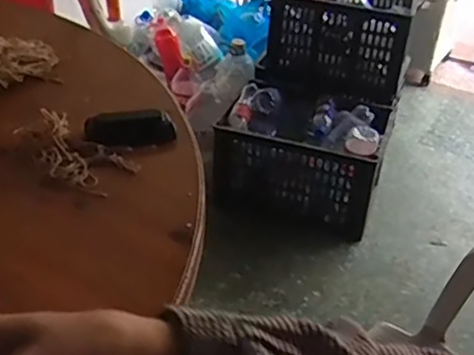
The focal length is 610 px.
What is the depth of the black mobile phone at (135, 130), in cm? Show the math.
Edge pixels: (83, 133), (174, 125)
Actual size parallel to the image plane ≈ 11.3 cm
Size in pixels = √((174 − 83)² + (133 − 125)²) = 91 px
Distance from the camera = focal length × actual size ÷ size in pixels = 610 × 11.3 ÷ 91 = 75.7 cm
